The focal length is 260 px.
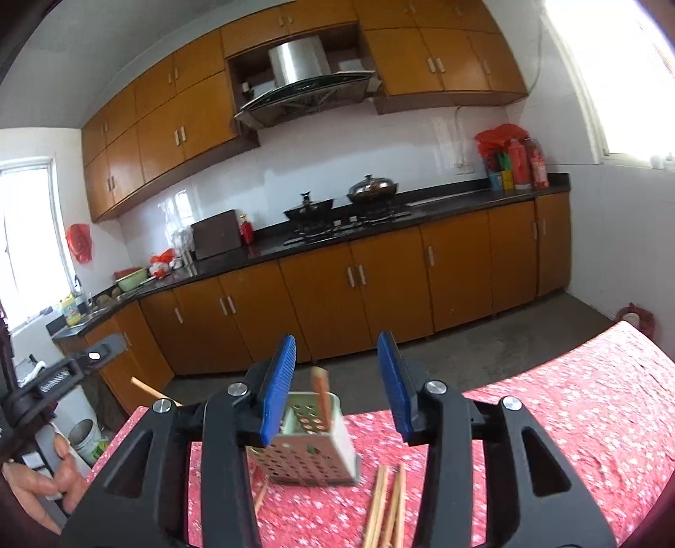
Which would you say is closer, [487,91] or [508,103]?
[487,91]

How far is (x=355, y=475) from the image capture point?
0.880 ft

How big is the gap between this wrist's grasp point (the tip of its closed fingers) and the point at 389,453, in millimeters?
295

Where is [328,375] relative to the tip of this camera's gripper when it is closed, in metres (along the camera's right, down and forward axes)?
(-0.050, 0.563, 1.331)

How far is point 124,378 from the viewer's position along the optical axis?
1.15m

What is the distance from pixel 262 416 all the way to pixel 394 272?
52.60 inches

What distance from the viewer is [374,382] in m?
1.31

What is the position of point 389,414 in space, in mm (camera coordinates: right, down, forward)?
(87, 233, 380)

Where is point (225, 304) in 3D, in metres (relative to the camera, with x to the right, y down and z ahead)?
(-0.661, 0.184, 1.439)

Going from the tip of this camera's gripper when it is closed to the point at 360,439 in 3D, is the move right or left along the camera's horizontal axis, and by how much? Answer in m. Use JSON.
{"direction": "right", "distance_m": 0.035}

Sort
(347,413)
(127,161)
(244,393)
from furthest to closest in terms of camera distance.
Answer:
1. (127,161)
2. (347,413)
3. (244,393)

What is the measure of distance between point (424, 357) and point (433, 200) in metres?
1.06

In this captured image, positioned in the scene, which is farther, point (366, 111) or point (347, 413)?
point (366, 111)

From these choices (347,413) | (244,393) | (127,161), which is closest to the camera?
(244,393)

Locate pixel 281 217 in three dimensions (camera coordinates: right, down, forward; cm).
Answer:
(-40.7, -41.5, 185.2)

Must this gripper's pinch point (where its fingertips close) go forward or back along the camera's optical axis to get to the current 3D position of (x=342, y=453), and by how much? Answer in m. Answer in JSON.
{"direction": "forward", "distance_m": 0.112}

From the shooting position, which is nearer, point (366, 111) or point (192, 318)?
point (192, 318)

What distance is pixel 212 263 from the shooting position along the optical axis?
5.246 ft

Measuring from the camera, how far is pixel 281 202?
1820 millimetres

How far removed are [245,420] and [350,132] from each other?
1.91m

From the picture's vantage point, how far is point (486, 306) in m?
1.42

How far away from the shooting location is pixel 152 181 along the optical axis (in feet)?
4.69

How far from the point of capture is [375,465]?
0.959 feet

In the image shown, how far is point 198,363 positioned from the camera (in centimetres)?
159.6

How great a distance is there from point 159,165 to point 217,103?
58.9 centimetres

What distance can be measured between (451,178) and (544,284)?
1036 millimetres

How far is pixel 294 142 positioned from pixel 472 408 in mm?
1933
